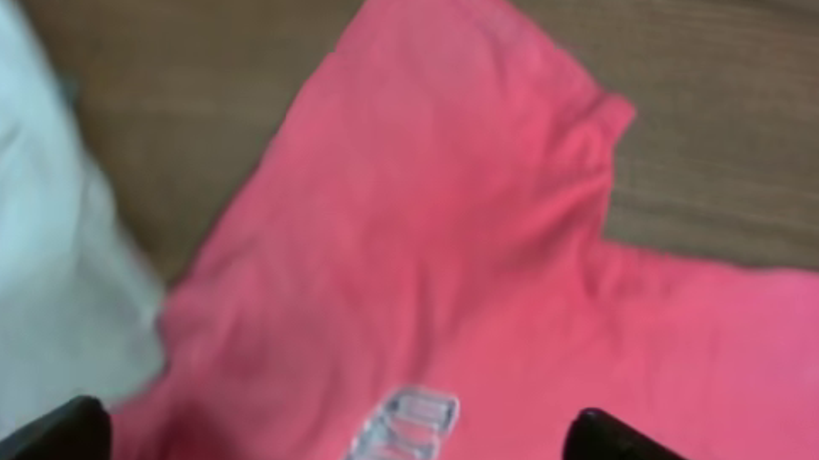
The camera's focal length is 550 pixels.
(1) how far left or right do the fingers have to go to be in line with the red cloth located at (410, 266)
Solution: Right: 4.1 centimeters.
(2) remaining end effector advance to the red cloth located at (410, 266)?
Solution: 22.0 centimeters.
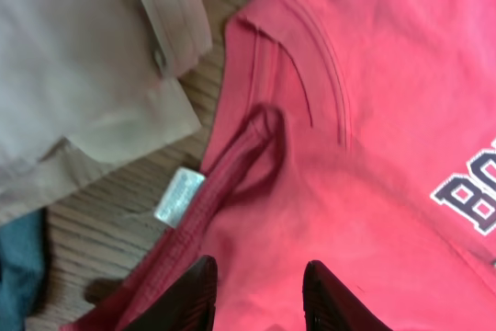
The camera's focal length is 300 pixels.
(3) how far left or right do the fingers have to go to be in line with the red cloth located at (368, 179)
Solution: Right: 5.8 centimeters.
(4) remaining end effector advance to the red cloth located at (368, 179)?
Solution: 7.3 centimeters.
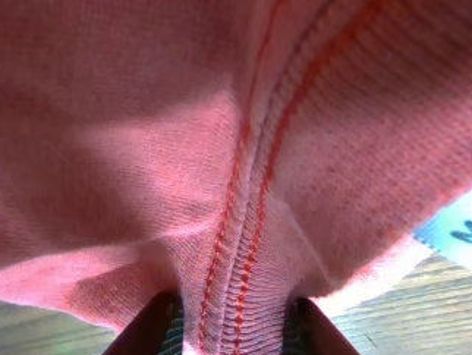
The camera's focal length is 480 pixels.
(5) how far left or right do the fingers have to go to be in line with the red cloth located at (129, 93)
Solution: Left: 2.1 centimeters.
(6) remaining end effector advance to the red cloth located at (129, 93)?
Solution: 1.9 centimeters.
